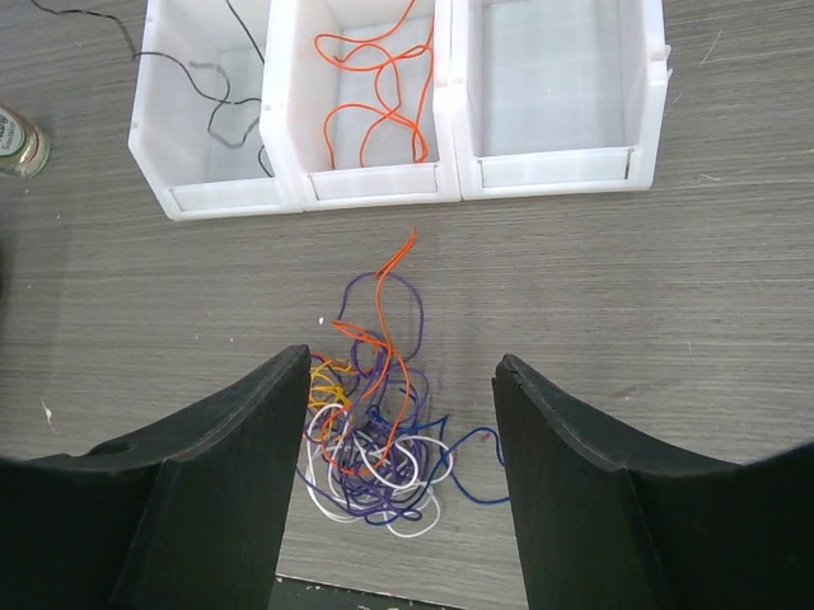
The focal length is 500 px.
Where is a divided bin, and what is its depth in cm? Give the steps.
Pixel: (547, 94)
Edges: (134, 109), (663, 109)
Span in pixels = 663 − 134 = 529 px
Real span ≈ 36.2 cm
Depth = focal length × real span ÷ span in pixels = 500 × 36.2 ÷ 529 = 34.2 cm
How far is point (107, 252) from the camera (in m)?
0.46
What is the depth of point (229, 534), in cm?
8.6
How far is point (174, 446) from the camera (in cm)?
7.8
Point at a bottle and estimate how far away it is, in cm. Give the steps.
Pixel: (23, 142)
Edges: (24, 118), (24, 177)
Span in pixels = 177 − 118 = 59 px
Real span ≈ 5.6 cm
Depth = focal length × real span ÷ span in pixels = 500 × 5.6 ÷ 59 = 47.5 cm
